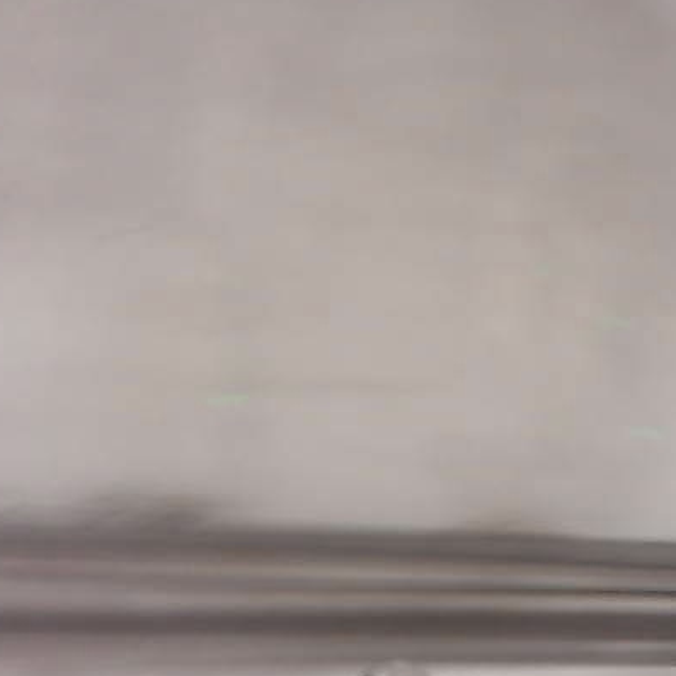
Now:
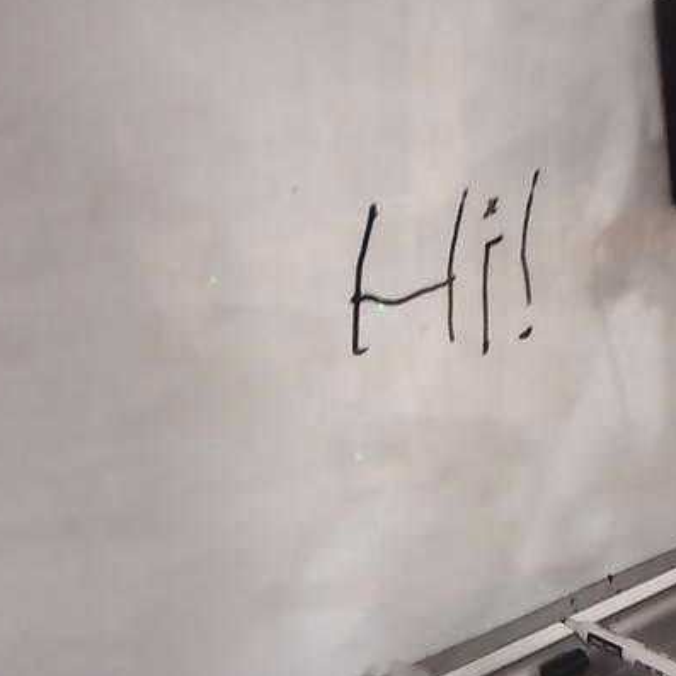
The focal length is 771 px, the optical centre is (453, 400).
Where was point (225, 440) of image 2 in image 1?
[654, 261]
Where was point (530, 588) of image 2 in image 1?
out of view
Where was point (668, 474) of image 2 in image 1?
out of view
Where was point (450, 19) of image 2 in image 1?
out of view
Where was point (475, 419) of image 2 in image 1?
out of view
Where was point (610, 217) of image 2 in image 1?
out of view
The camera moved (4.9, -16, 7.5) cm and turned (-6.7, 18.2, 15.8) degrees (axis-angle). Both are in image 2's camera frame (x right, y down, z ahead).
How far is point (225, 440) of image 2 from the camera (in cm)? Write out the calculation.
Match in image 1: (654, 261)
Lens distortion: small
With the camera's turn undone = (654, 261) rotated by (6.7, -18.2, -15.8) degrees = (352, 154)
Shift in y = 154 − 440 = -286 px
Pixels from centre = 154 − 400 = -246 px
Depth = (focal length × move down − pixels from centre × move ahead) ÷ shift = (771 × (-16) − (-246) × 7.5) ÷ (-286) = (-12336 − (-1845)) ÷ (-286) = -10491 ÷ (-286) = 36.7 cm
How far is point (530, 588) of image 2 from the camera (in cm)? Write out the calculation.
Match in image 1: out of view, so can't triangulate
Estimated depth ≈ 52.4 cm
